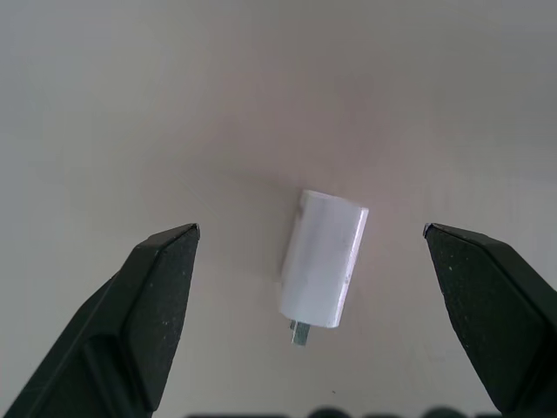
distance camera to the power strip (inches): Not found
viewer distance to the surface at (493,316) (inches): 2.8
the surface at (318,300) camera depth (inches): 5.4
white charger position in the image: (324,259)
